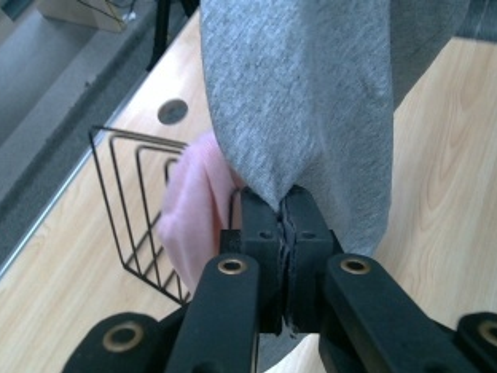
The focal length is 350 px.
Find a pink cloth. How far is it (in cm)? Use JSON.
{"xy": [204, 184], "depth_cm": 24.1}
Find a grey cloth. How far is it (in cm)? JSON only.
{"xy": [314, 64], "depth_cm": 9.6}
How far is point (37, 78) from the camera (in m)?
1.588
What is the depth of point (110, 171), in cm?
51.1
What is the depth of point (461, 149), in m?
0.413
